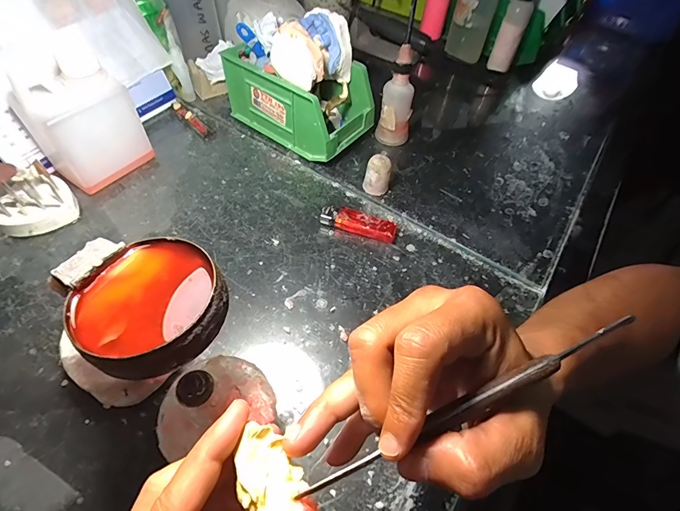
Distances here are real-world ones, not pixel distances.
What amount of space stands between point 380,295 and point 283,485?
0.22 m

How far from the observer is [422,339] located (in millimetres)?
151

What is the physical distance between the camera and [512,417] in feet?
0.54

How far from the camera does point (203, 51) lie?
55.0cm

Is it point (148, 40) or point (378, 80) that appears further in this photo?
point (378, 80)

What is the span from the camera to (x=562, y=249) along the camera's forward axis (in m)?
0.41

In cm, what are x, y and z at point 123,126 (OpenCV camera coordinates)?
(-22.9, -13.6, 39.2)

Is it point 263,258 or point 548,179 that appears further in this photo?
point 548,179

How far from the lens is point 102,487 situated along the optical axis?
0.26 metres

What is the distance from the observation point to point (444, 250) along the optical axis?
15.52 inches

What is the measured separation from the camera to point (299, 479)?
6.38 inches

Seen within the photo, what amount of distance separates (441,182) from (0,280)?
466mm

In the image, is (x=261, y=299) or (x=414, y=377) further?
(x=261, y=299)

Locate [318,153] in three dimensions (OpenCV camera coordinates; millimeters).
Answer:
(-26, -123, 450)

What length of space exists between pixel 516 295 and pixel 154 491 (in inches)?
13.08

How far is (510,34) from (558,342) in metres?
0.50

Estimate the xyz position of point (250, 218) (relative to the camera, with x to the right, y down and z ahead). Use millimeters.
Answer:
(-97, -41, 404)

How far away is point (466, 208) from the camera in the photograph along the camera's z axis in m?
0.43

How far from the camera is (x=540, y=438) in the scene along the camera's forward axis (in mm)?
162

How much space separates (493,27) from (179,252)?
635 mm

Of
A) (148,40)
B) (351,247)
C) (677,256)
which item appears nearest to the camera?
(351,247)

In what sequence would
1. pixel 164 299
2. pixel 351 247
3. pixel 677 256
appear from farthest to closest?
pixel 677 256, pixel 351 247, pixel 164 299

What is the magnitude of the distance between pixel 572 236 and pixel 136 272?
0.43m
